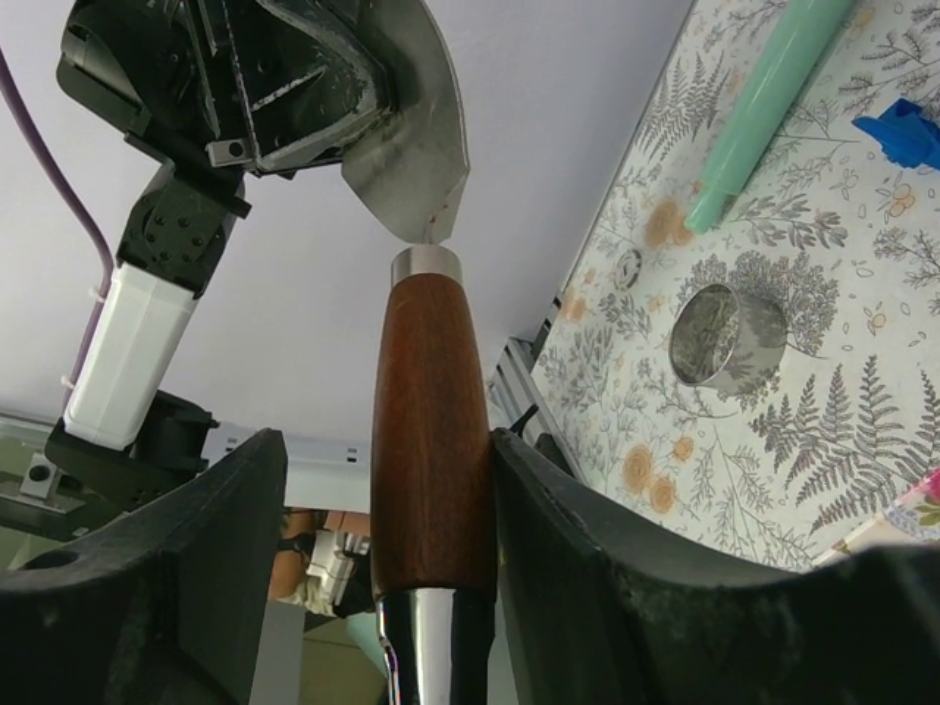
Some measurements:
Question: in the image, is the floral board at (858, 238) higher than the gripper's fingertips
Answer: yes

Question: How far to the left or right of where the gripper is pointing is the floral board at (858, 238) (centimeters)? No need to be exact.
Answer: right 27 cm

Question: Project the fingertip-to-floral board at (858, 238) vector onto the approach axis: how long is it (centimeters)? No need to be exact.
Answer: 20 cm

